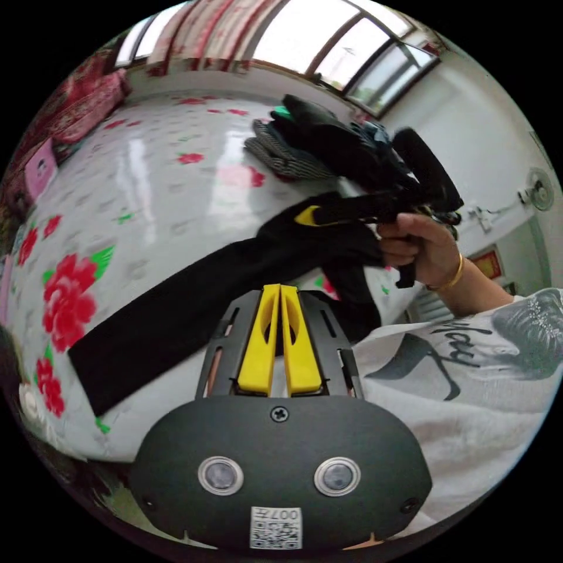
Compare the depth of the surface at (312, 266) and the surface at (224, 273). Which is farther? Format: JSON
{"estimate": "surface at (312, 266)"}
Can you see whether the surface at (156, 268) or the surface at (295, 243) is farther from the camera? Format: JSON
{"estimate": "surface at (295, 243)"}
I need to know which of the surface at (241, 236) and the surface at (258, 181) is farther from the camera. Format: JSON
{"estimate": "surface at (258, 181)"}
